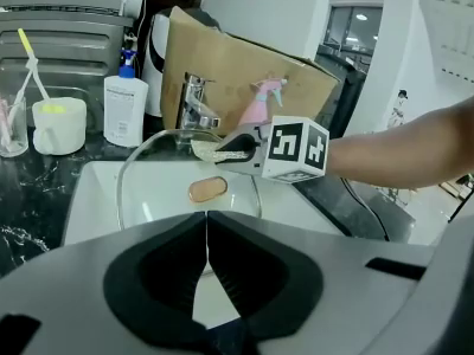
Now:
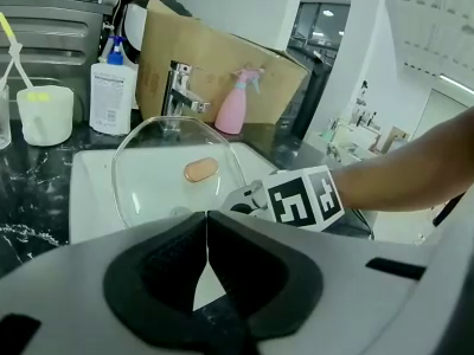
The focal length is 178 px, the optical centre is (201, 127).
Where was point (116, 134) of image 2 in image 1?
[127, 146]
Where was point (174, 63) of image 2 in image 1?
[188, 75]
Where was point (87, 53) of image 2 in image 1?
[109, 64]
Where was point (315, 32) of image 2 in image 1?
[349, 37]
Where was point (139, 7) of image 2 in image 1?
[164, 17]
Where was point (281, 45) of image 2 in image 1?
[309, 52]
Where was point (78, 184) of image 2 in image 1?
[81, 194]
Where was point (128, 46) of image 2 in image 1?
[155, 56]
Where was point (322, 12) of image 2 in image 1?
[355, 16]
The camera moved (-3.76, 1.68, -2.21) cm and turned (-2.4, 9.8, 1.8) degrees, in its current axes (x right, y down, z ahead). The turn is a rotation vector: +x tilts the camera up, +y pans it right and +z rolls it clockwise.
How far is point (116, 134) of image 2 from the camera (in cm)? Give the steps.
In image 1: (127, 146)
Lens distortion: too large to triangulate
Depth by eye ≈ 36.4 cm
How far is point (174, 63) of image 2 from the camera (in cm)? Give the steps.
In image 1: (188, 75)
Lens distortion: small
With the camera's turn undone = (188, 75) rotated by (2.4, -9.8, -1.8) degrees = (154, 66)
Parallax in x = 154 - 174 = -20 px
Pixels from centre = 154 - 201 = -47 px
Depth = (focal length · move right - pixels from centre · move ahead) / parallax = (178 · (-3.76) - (-47) · (-2.21)) / (-20) = (-669.28 - 103.87) / (-20) = -773.15 / (-20) = 38.7 cm
